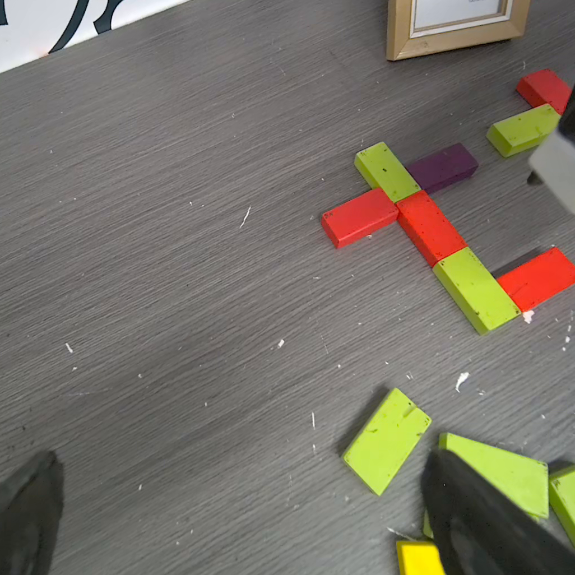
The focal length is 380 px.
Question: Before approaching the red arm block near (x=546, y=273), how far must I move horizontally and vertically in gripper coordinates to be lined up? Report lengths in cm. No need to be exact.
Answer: 24 cm to the right / 5 cm down

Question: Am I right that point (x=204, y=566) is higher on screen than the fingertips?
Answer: No

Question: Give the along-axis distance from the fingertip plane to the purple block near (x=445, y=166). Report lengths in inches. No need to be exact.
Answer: 11 in

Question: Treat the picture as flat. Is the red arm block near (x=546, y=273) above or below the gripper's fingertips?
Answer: Above

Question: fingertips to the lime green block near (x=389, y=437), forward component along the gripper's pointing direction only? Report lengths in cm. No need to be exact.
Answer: 11 cm

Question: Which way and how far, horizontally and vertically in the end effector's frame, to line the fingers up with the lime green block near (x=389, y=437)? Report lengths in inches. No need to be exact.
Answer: 4 in to the right / 5 in down

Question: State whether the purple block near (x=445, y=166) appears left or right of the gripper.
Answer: Right

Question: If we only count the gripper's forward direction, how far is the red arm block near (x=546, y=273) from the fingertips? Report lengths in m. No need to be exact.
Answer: 0.19 m

